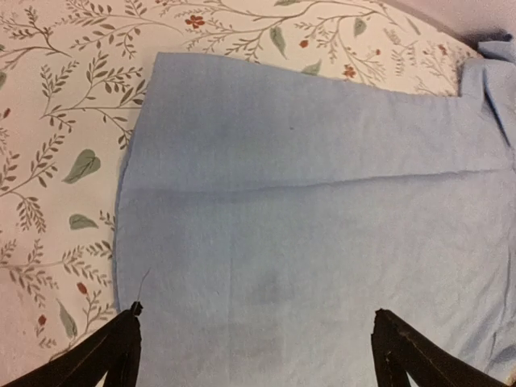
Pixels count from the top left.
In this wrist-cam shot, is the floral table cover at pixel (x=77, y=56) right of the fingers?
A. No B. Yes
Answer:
A
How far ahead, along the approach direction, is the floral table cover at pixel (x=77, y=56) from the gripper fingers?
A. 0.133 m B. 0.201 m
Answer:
A
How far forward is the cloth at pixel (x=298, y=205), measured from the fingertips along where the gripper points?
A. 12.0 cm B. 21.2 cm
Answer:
A
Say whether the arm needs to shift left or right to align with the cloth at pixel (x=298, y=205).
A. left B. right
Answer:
B
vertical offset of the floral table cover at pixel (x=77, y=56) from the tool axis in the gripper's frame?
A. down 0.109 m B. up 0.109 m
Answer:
B
